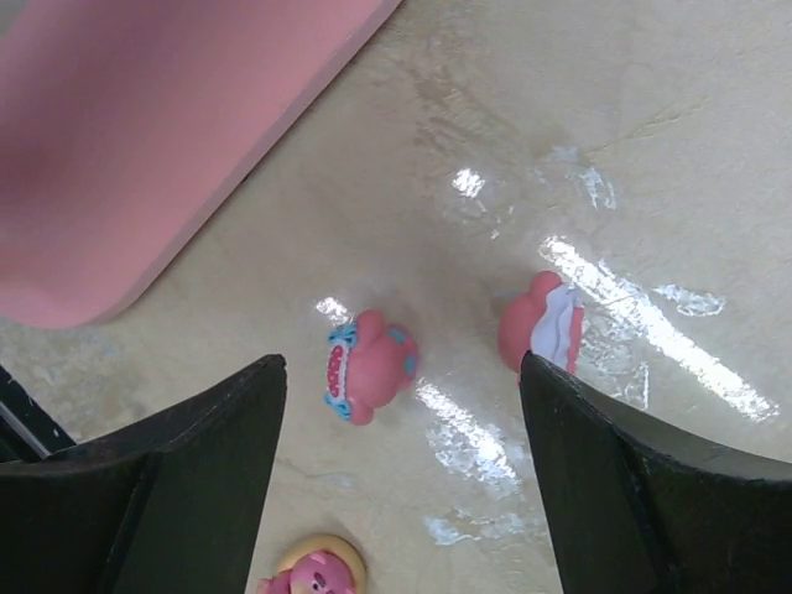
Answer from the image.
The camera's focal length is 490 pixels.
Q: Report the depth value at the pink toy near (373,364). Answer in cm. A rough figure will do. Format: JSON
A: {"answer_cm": 24}
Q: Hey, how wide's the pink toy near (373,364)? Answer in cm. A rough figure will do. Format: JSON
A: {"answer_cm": 4}
